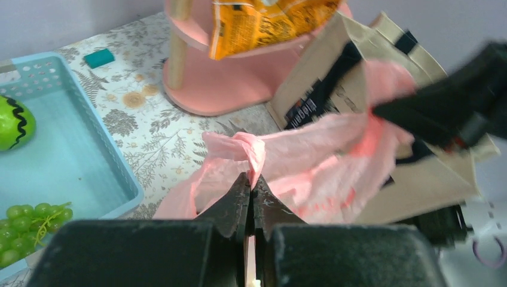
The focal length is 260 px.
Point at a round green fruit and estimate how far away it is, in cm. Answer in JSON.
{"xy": [16, 116], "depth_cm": 36.9}
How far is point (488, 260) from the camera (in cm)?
61.9
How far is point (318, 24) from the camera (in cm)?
46.6
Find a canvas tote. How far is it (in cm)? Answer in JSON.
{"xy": [431, 182], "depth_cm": 36.4}
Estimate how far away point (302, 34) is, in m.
0.454
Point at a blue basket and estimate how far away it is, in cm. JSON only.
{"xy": [67, 167], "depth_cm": 42.1}
